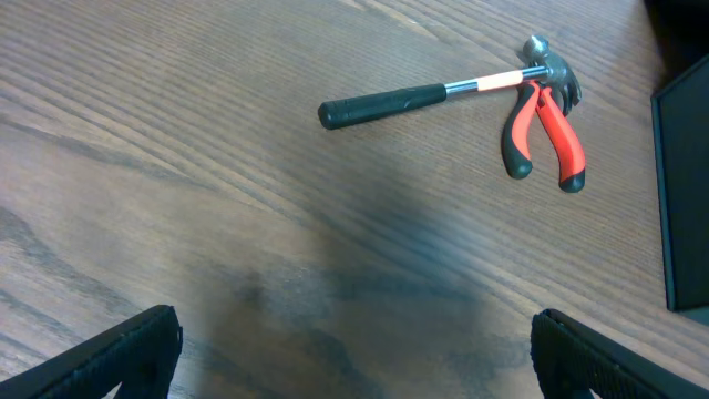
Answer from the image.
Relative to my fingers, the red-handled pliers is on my right.
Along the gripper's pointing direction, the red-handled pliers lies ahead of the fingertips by 179 mm.
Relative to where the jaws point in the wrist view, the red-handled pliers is 27 mm up.
